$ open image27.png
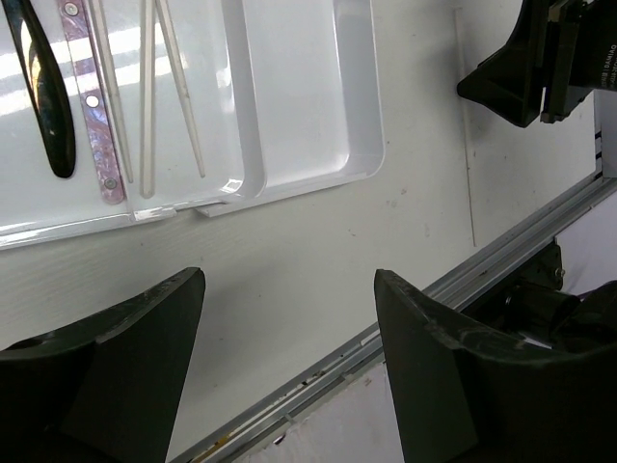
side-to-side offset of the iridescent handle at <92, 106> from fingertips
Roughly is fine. 114 millimetres left.
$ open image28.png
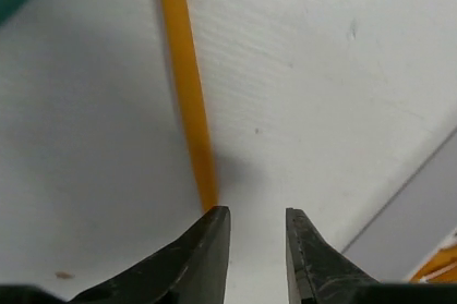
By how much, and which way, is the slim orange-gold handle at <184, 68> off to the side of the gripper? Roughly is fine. 24 millimetres left.
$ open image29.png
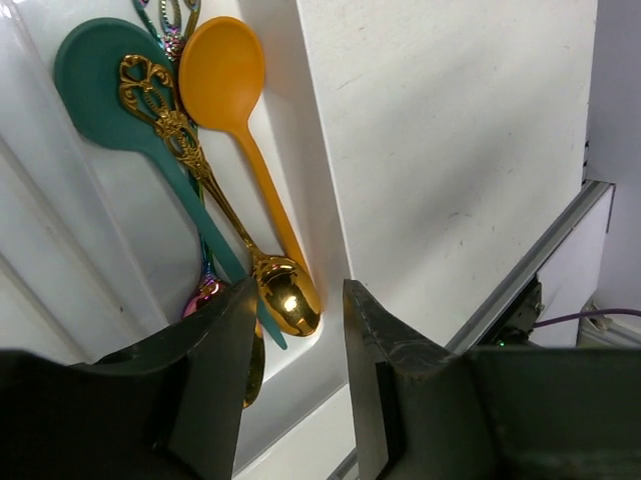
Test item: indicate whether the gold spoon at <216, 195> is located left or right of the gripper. Left.
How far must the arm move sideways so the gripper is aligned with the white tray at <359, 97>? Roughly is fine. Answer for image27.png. 47 millimetres right.
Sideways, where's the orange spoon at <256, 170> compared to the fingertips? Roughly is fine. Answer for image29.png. 22 millimetres left.
